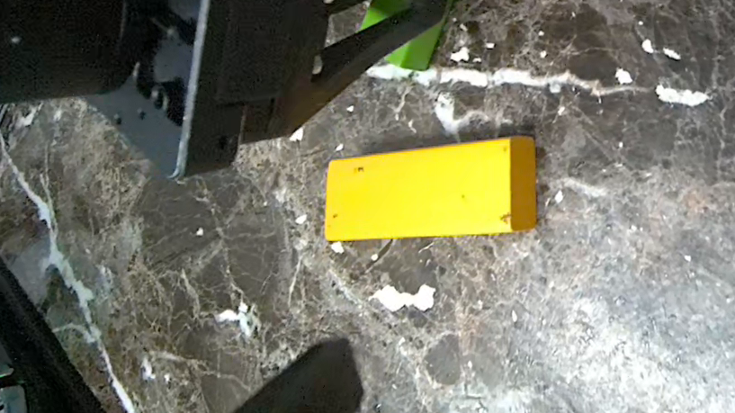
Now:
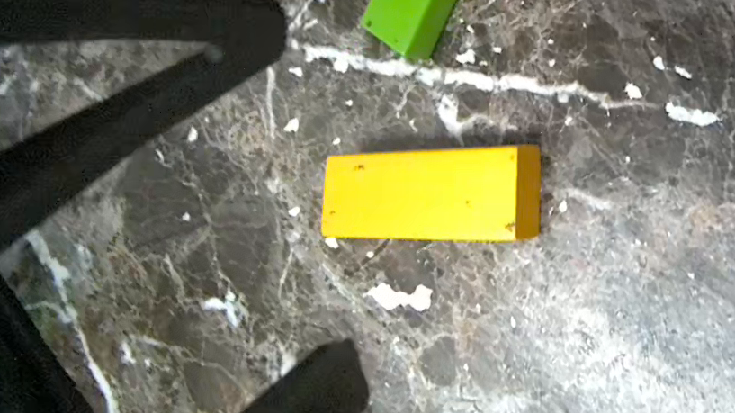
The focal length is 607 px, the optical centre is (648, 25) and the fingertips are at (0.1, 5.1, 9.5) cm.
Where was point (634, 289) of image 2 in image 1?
[632, 275]
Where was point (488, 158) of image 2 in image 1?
[482, 151]
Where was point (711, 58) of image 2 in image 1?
[698, 38]
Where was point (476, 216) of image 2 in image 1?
[472, 209]
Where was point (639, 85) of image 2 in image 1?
[629, 70]
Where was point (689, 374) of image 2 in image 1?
[690, 359]
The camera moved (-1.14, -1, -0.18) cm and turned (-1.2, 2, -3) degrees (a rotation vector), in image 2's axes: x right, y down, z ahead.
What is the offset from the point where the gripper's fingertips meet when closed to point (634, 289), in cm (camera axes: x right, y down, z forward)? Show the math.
Match in image 1: (632, 275)
Lens distortion: small
With the camera's turn undone = (632, 275) rotated by (1.2, -2, 3) degrees = (598, 259)
Shift in x = 598 − 634 = -36 px
Pixels from centre = 598 − 648 = -50 px
Depth = (focal length × move right − pixels from centre × move ahead) ÷ shift = (607 × (-1.14) − (-50) × (-0.18)) ÷ (-36) = (-691.98 − 9) ÷ (-36) = -700.98 ÷ (-36) = 19.5 cm
Right of the camera ≈ -0.5 cm
Down from the camera ≈ 7.9 cm
From the fingertips = (right, down, depth) − fingertips = (-0.5, 7.9, 19.5) − (0.1, 5.1, 9.5) = (-0.6, 2.8, 10.0) cm
Would the fingertips close on that exact spot? no
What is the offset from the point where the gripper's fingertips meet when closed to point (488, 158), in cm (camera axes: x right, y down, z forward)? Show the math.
Match in image 1: (482, 151)
Lens distortion: small
With the camera's turn undone = (482, 151) rotated by (1.2, -2, 3) degrees = (454, 130)
Shift in x = 454 − 488 = -34 px
Pixels from centre = 454 − 648 = -194 px
Depth = (focal length × move right − pixels from centre × move ahead) ÷ shift = (607 × (-1.14) − (-194) × (-0.18)) ÷ (-34) = (-691.98 − 34.92) ÷ (-34) = -726.9 ÷ (-34) = 21.4 cm
Right of the camera ≈ -5.7 cm
Down from the camera ≈ 4.4 cm
From the fingertips = (right, down, depth) − fingertips = (-5.7, 4.4, 21.4) − (0.1, 5.1, 9.5) = (-5.8, -0.7, 11.9) cm
Would the fingertips close on that exact spot? no
